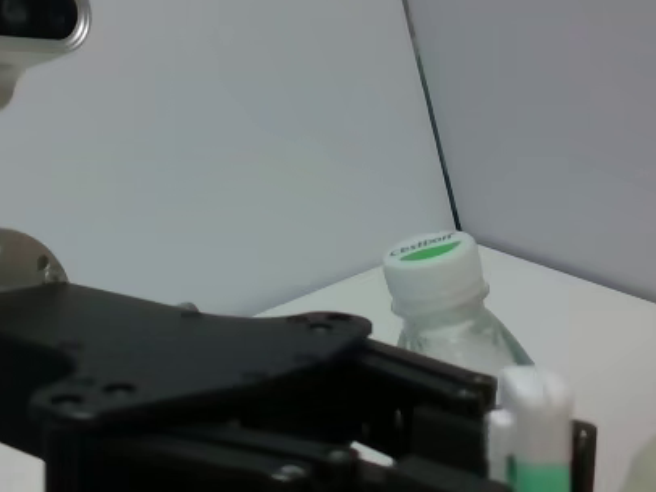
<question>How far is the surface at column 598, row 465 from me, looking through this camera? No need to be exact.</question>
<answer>About 51 cm</answer>
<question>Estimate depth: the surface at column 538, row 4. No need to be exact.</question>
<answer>About 67 cm</answer>
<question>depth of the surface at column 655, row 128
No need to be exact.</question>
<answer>About 61 cm</answer>
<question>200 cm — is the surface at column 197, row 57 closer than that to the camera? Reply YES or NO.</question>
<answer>YES</answer>
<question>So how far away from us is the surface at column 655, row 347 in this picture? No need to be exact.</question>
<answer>About 61 cm</answer>
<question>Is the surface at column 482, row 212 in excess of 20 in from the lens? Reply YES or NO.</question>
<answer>YES</answer>
